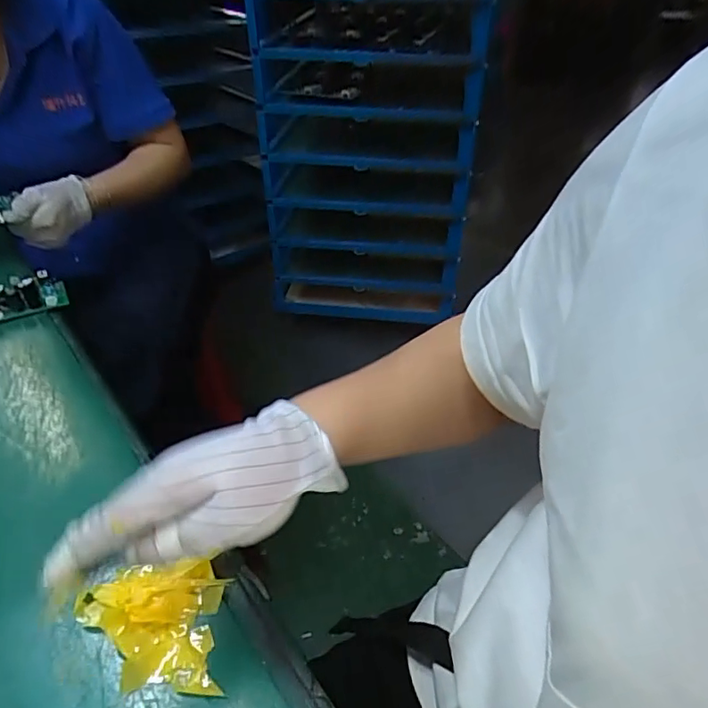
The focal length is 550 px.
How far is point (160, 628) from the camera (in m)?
0.35
